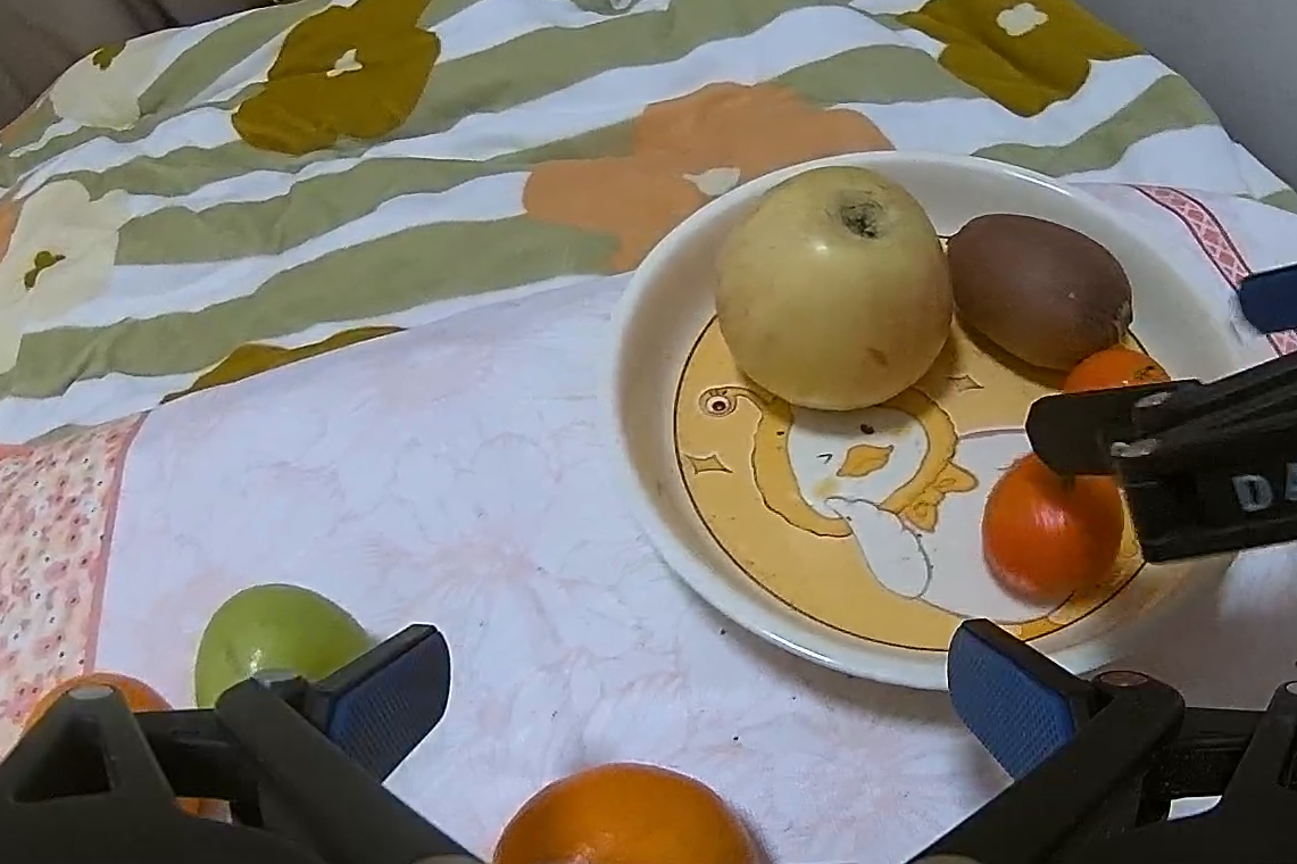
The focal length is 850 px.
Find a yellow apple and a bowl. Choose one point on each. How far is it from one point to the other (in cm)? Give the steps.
Yellow apple: pixel (834, 290), depth: about 22.4 cm
Bowl: pixel (866, 594), depth: about 22.5 cm
Gap in the image plane: about 8.2 cm
Depth gap = 22.5 - 22.4 = 0.1 cm
Total distance = sqrt(gap in the image plane^2 + depth gap^2) = sqrt(8.2^2 + 0.1^2) = 8.2 cm
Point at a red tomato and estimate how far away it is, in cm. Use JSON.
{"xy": [1049, 532], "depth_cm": 20.1}
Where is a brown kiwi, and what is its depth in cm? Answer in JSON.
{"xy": [1042, 290], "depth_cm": 24.5}
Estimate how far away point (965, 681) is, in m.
0.130
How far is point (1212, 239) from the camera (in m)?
0.299
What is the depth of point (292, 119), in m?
0.768
